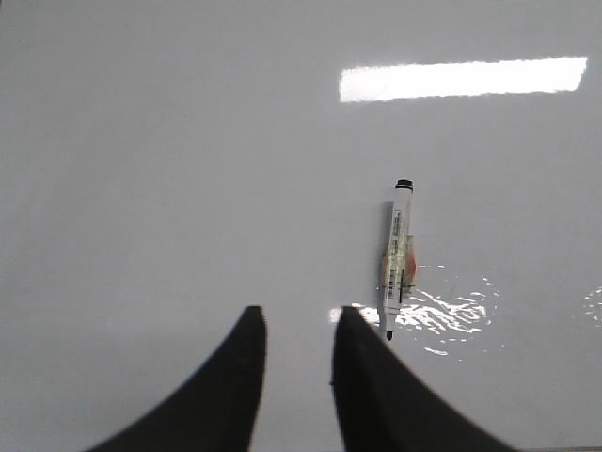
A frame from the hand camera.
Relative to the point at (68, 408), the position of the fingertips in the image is higher.
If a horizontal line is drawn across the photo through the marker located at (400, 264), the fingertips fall below it.
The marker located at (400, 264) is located 29.0 cm from the end effector's fingertips.
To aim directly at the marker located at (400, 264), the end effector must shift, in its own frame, down.
